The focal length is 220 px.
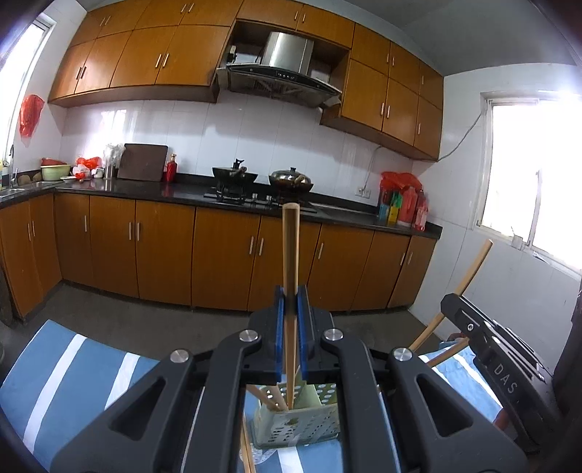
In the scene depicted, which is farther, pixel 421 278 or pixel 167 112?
pixel 421 278

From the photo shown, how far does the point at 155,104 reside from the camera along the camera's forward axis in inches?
51.94

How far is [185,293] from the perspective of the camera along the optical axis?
50.22 inches

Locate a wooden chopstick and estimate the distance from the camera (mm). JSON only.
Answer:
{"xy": [290, 255], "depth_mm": 102}

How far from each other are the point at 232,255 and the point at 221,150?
0.86 metres

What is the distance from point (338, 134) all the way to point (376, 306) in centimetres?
149.7

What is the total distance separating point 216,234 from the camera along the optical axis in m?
1.22

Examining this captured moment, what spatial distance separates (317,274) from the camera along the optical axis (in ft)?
4.78

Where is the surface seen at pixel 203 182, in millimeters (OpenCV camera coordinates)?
(-671, -427, 1595)

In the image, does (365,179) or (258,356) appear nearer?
(258,356)

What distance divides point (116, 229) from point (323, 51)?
1976 millimetres

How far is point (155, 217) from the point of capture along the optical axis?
109.3 centimetres

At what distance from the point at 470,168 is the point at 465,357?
1629 mm

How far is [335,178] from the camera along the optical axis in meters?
1.87

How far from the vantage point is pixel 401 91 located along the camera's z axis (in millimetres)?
1402

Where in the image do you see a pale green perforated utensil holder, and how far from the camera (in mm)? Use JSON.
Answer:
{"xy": [302, 422], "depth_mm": 180}

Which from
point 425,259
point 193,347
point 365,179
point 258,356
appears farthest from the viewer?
point 365,179

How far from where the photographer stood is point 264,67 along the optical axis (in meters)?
1.07

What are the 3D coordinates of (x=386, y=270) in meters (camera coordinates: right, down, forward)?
(0.737, 0.253, 1.600)
